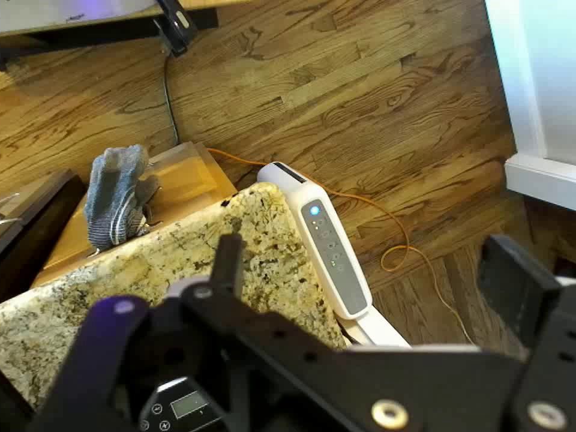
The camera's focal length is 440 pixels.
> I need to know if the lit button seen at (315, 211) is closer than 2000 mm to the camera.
Yes.
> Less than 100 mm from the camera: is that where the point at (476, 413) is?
Yes.
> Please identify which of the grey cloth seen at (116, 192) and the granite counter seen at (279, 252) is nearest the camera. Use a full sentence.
Between the grey cloth seen at (116, 192) and the granite counter seen at (279, 252), the one more in the foreground is the granite counter.
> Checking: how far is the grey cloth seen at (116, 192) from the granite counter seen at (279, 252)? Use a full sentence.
A straight line from the grey cloth seen at (116, 192) to the granite counter seen at (279, 252) would be 311 mm long.
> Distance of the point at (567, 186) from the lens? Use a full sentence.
The distance between the lens and the point at (567, 186) is 1588 mm.
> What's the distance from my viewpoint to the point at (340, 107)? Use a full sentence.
Looking through the camera, the point at (340, 107) is about 1625 mm away.
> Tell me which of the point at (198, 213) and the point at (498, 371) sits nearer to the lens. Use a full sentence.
In the depth comparison of the point at (198, 213) and the point at (498, 371), the closer one is the point at (498, 371).
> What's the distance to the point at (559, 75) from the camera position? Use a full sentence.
Looking through the camera, the point at (559, 75) is about 1527 mm away.
